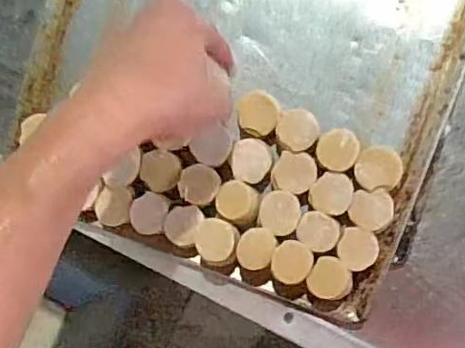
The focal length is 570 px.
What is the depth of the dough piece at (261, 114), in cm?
45.4
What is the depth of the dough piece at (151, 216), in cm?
46.5
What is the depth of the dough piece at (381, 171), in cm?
44.6
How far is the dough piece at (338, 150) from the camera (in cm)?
44.8
